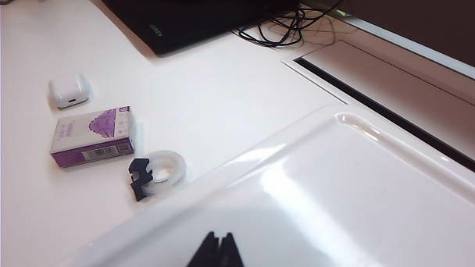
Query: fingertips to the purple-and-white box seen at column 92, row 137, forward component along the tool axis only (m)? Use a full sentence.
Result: In the pointing direction, the distance still to close between the jaws and the purple-and-white box seen at column 92, row 137 is 0.220 m.
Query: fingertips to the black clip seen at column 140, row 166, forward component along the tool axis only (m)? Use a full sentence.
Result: In the pointing direction, the distance still to close between the jaws and the black clip seen at column 140, row 166 is 0.192 m.
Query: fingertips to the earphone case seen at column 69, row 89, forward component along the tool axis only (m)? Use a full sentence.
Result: In the pointing direction, the distance still to close between the jaws and the earphone case seen at column 69, row 89 is 0.317 m.
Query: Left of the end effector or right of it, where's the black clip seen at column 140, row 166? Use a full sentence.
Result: In the photo, the black clip seen at column 140, row 166 is found to the left of the gripper.
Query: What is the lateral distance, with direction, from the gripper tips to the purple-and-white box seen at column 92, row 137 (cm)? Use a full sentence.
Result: The left-right offset of the purple-and-white box seen at column 92, row 137 with respect to the end effector is 15.5 cm left.
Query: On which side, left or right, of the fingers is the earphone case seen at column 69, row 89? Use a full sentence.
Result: With respect to the fingers, the earphone case seen at column 69, row 89 is located on the left.
